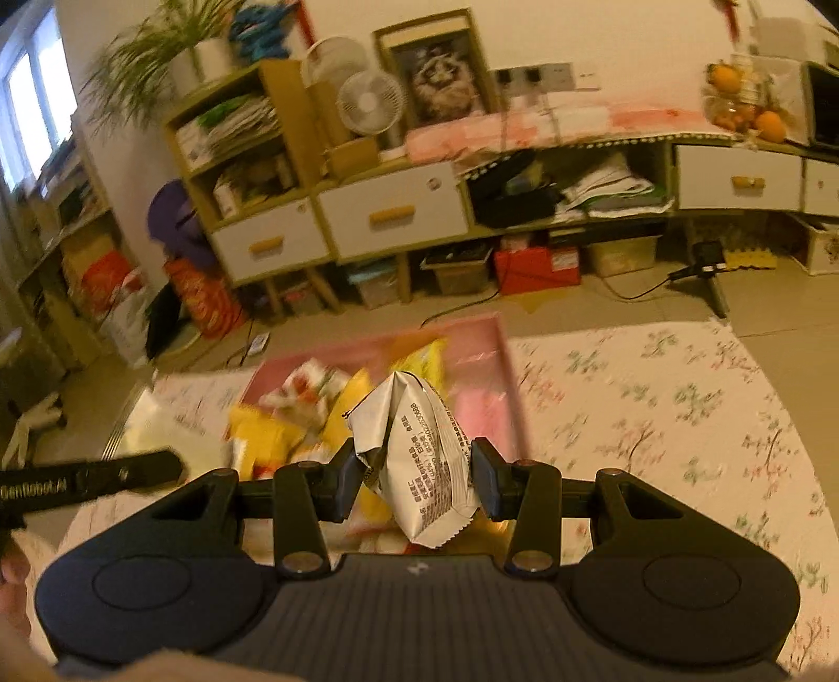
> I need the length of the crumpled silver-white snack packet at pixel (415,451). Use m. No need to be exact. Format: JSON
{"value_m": 0.06}
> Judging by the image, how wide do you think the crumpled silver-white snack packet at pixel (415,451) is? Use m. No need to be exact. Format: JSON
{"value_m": 0.03}
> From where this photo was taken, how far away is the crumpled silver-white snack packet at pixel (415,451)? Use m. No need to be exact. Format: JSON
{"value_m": 0.13}
